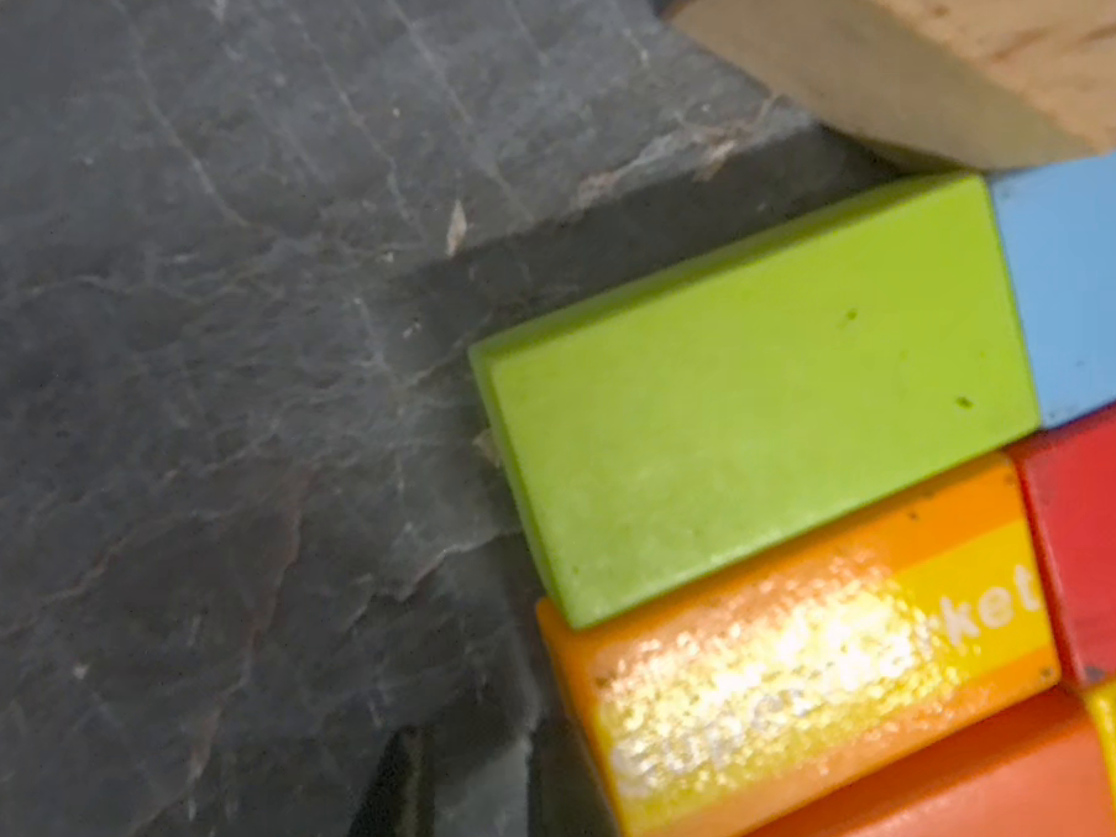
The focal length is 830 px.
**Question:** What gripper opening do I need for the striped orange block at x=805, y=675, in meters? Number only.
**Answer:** 0.029

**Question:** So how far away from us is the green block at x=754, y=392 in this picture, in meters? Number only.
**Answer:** 0.092

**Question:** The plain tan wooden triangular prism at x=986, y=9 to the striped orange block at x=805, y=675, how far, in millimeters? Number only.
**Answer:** 69

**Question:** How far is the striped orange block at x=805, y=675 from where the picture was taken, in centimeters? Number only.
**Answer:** 9.6

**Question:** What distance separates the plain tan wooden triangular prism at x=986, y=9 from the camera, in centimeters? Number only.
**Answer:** 7.9

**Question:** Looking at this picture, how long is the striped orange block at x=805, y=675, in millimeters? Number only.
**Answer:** 57

